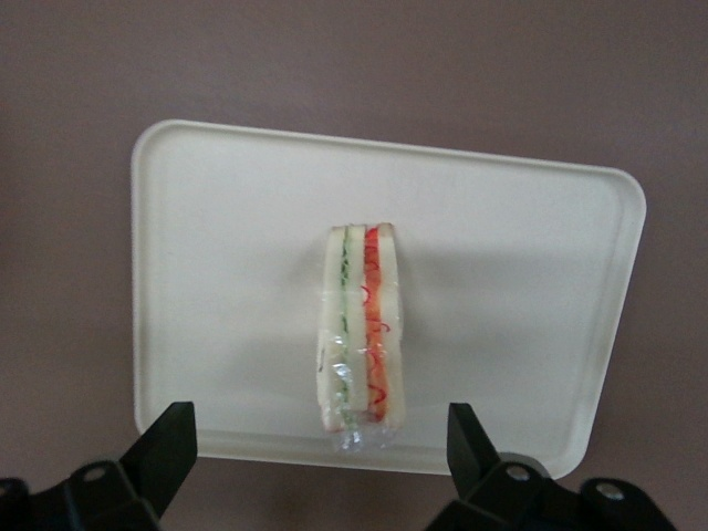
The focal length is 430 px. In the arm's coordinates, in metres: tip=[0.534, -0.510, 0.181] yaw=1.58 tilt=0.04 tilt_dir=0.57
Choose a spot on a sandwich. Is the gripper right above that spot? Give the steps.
Sandwich: at (361, 339)
Spot straight below the gripper: (333, 320)
Error right in the picture ≈ 0.018 m
Error up in the picture ≈ -0.010 m
Picture right, in the arm's axes = (cos(yaw), sin(yaw)) = (cos(1.58), sin(1.58)) = (-0.009, 1.000)
Picture up, in the arm's axes = (-sin(yaw), cos(yaw)) = (-1.000, -0.009)
Move = error right × picture right + error up × picture up = 0.018 × (-0.009, 1.000) + (-0.010) × (-1.000, -0.009) = (0.010, 0.018) m
New position = tip + move = (0.534, -0.510) + (0.010, 0.018) = (0.544, -0.492) m
Length of the move = √(0.010² + 0.018²) = 0.021 m
Lined up (within 0.02 m)? 0.021 ≥ 0.02, so no
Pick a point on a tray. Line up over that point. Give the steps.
Tray: at (221, 289)
Spot straight below the gripper: (333, 320)
Error right in the picture ≈ -0.089 m
Error up in the picture ≈ 0.005 m
Picture right, in the arm's axes = (cos(yaw), sin(yaw)) = (cos(1.58), sin(1.58)) = (-0.009, 1.000)
Picture up, in the arm's axes = (-sin(yaw), cos(yaw)) = (-1.000, -0.009)
Move = error right × picture right + error up × picture up = -0.089 × (-0.009, 1.000) + 0.005 × (-1.000, -0.009) = (-0.004, -0.089) m
New position = tip + move = (0.534, -0.510) + (-0.004, -0.089) = (0.530, -0.599) m
Length of the move = √((-0.004)² + (-0.089)²) = 0.089 m
Lined up before the move (within 0.02 m)? 0.089 ≥ 0.02, so no
